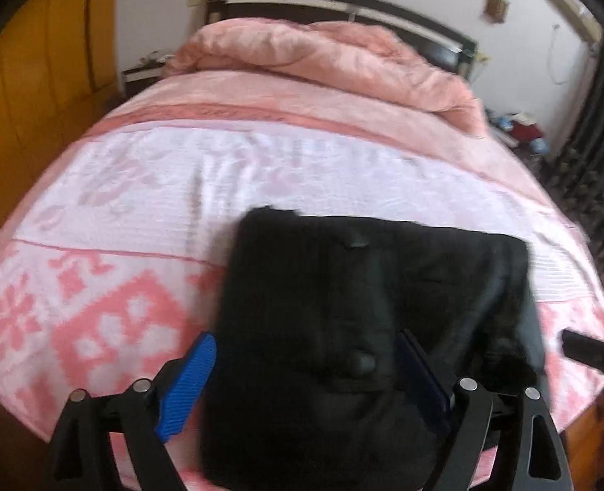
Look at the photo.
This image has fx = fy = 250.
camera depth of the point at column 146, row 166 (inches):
14
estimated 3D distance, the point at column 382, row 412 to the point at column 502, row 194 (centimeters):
63
